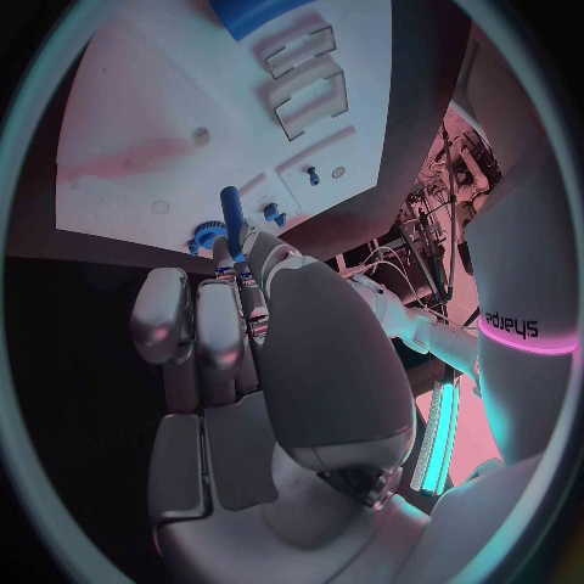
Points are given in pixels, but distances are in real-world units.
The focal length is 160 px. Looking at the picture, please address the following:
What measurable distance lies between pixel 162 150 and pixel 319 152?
0.180m

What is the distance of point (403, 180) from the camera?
293 mm

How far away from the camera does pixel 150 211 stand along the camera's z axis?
0.534 ft

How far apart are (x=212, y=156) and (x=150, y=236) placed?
0.516ft

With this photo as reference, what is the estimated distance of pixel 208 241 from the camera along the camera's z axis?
256mm

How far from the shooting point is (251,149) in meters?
0.155

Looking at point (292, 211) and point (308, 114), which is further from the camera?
point (292, 211)

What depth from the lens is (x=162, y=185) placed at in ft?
0.468

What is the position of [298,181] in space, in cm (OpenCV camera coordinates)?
(1.6, -13.0, 22.2)

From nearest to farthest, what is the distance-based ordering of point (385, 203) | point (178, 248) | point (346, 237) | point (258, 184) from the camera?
1. point (258, 184)
2. point (178, 248)
3. point (385, 203)
4. point (346, 237)

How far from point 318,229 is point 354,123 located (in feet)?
0.881

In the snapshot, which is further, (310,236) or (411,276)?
(411,276)

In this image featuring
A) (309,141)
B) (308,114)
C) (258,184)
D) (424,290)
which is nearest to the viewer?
(308,114)

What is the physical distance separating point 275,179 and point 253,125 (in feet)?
0.262

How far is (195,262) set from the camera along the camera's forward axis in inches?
13.97

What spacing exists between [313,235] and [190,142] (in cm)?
36.7

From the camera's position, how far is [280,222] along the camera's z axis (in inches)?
11.20

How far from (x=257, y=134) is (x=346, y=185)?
186 mm

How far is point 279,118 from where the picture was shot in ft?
0.376

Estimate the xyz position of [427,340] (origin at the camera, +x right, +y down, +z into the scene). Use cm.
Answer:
(44.6, 12.4, 40.3)

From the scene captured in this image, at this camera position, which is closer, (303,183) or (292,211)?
(303,183)

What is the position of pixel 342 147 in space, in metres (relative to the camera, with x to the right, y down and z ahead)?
(0.073, -0.154, 0.180)

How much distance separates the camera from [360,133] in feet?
0.542
